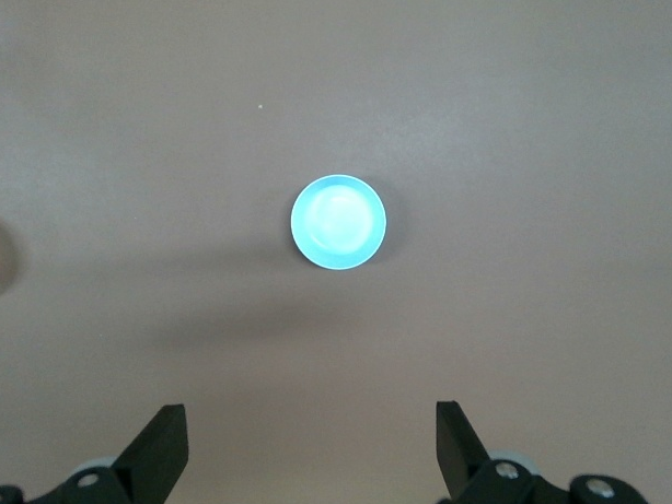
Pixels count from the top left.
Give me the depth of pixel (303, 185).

approximately 570 mm

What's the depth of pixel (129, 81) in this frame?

approximately 553 mm

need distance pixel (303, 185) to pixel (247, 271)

approximately 143 mm

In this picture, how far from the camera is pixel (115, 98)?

approximately 557 mm

